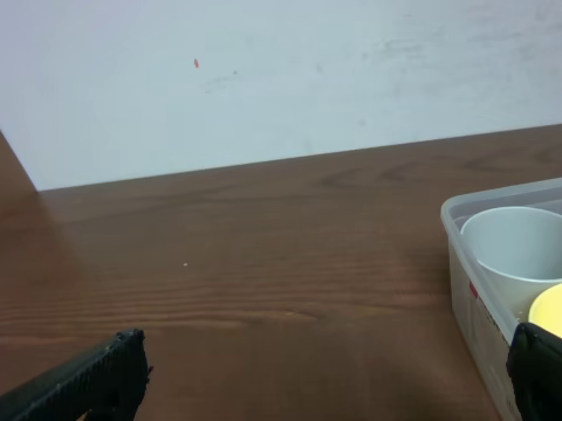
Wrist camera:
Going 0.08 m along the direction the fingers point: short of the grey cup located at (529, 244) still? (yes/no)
Yes.

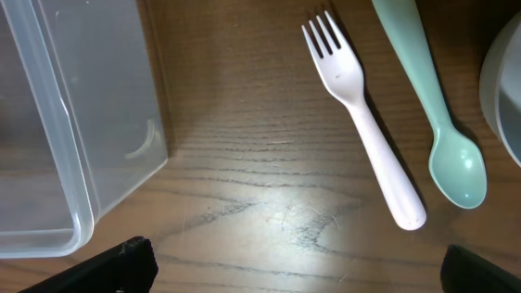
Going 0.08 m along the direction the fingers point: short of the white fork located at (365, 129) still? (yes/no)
Yes.

